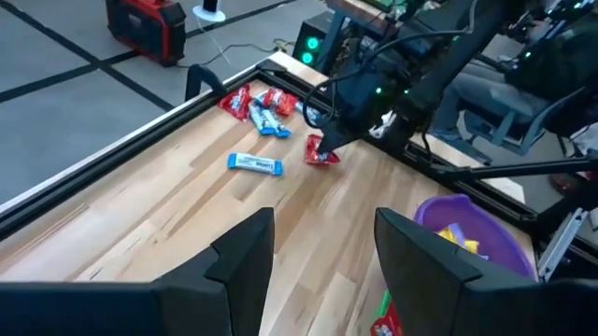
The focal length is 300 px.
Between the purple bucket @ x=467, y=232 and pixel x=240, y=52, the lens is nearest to the purple bucket @ x=467, y=232.
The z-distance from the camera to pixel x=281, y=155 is 0.59 m.
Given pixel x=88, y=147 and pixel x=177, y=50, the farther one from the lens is pixel x=177, y=50.
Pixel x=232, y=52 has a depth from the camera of 2.57 m.
